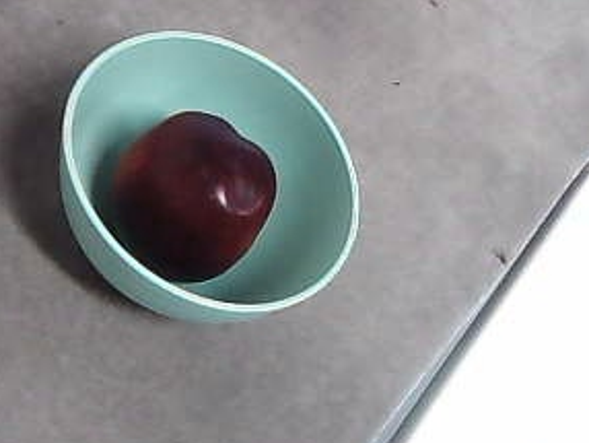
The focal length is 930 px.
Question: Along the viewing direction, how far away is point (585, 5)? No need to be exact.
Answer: About 63 centimeters

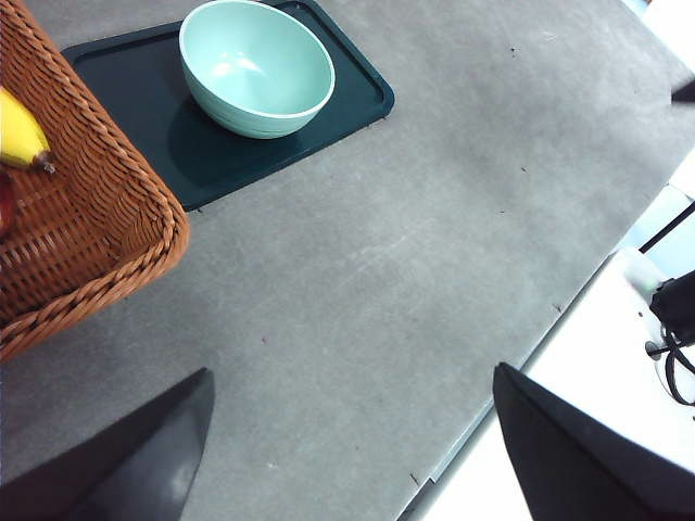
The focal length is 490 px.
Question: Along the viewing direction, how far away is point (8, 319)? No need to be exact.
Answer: About 28 centimeters

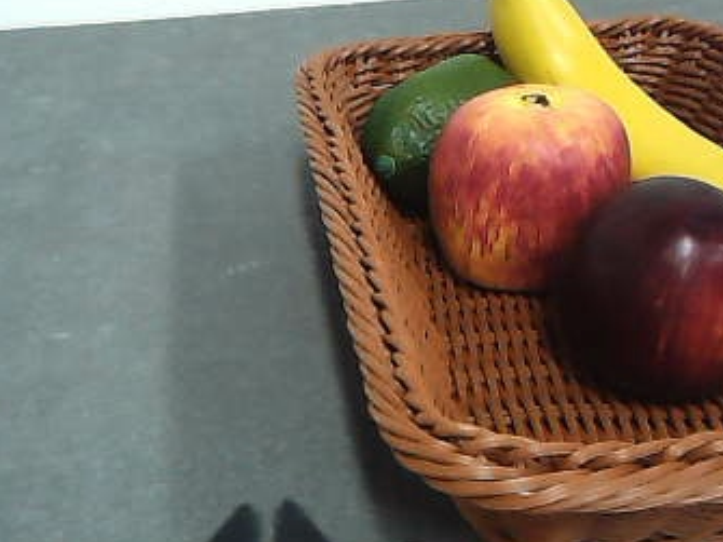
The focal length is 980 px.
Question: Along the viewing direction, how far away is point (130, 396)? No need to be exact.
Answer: About 33 centimeters

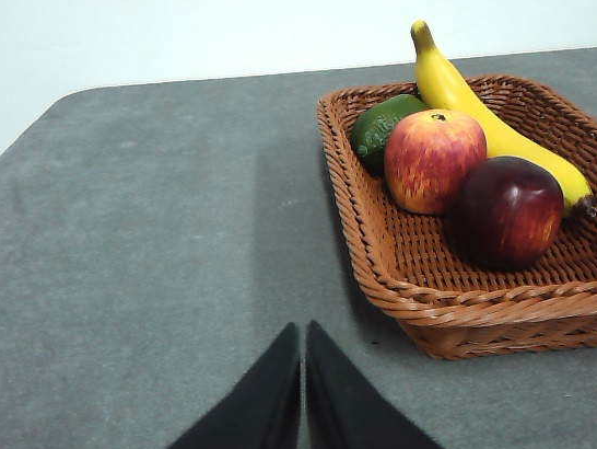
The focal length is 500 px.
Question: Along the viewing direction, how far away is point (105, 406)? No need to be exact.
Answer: About 25 centimeters

